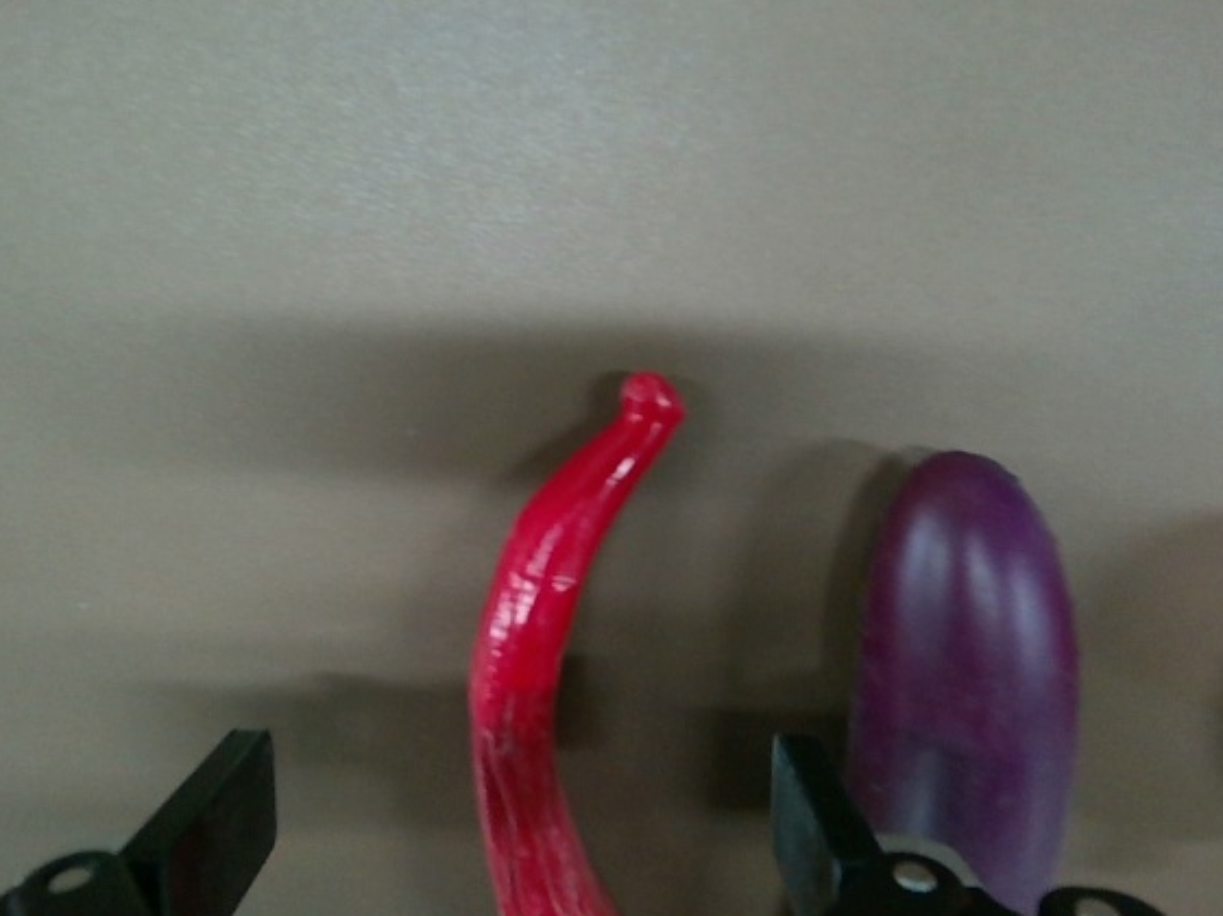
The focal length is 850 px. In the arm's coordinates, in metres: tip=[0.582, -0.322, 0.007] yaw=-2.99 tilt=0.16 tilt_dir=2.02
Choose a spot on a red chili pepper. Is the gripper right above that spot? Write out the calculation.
Red chili pepper: pixel (552, 620)
Where the gripper would land: (524, 752)
Offset right in the image ≈ 0.006 m
Offset up in the image ≈ 0.026 m
Image right, in the arm's axes = (cos(yaw), sin(yaw)) = (cos(-2.99), sin(-2.99)) = (-0.989, -0.151)
Image up, in the arm's axes = (-sin(yaw), cos(yaw)) = (0.151, -0.989)
Move = offset right × image right + offset up × image up = 0.006 × (-0.989, -0.151) + 0.026 × (0.151, -0.989) = (-0.002, -0.027) m
Target = tip + move = (0.582, -0.322) + (-0.002, -0.027) = (0.580, -0.349) m
Length of the move = √((-0.002)² + (-0.027)²) = 0.027 m
Lined up (within 0.02 m)? 0.027 ≥ 0.02, so no
